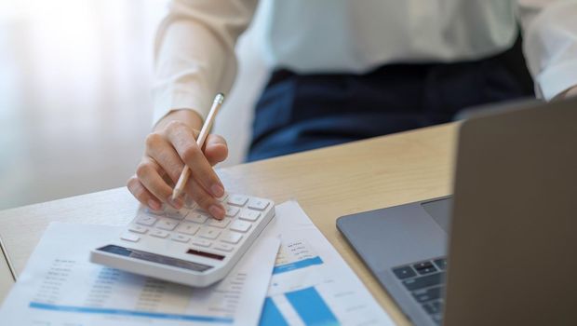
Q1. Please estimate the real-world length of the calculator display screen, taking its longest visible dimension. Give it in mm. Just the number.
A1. 104

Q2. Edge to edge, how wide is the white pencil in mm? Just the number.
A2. 7

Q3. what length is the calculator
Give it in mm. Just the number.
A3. 171

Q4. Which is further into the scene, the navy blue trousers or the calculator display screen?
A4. navy blue trousers

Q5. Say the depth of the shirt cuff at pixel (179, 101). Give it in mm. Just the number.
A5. 1191

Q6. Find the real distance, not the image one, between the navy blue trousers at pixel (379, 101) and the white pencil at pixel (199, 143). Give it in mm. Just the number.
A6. 445

